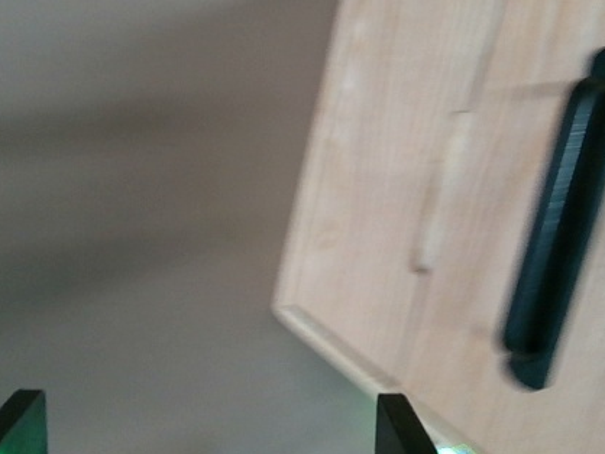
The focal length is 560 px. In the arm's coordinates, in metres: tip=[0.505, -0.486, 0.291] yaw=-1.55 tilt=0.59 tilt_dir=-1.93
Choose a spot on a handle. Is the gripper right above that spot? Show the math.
Handle: pixel (599, 99)
Going straight down, the gripper lands at: (10, 139)
Error right in the picture ≈ 0.243 m
Error up in the picture ≈ 0.047 m
Picture right, in the arm's axes = (cos(yaw), sin(yaw)) = (cos(-1.55), sin(-1.55)) = (0.021, -1.000)
Picture up, in the arm's axes = (-sin(yaw), cos(yaw)) = (1.000, 0.021)
Move = error right * picture right + error up * picture up = 0.243 * (0.021, -1.000) + 0.047 * (1.000, 0.021) = (0.052, -0.242) m
Target = tip + move = (0.505, -0.486) + (0.052, -0.242) = (0.557, -0.728) m
Length of the move = sqrt(0.052^2 + (-0.242)^2) = 0.248 m
Lined up (within 0.02 m)? 0.248 >= 0.02, so no
